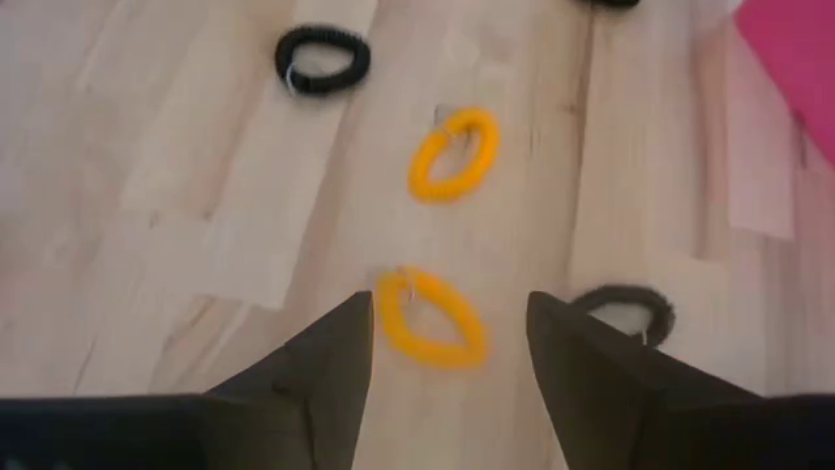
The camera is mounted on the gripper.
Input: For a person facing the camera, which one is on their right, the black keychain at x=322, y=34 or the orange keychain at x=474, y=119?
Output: The black keychain
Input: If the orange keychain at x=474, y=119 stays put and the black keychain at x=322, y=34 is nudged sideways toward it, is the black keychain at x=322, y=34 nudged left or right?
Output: Right
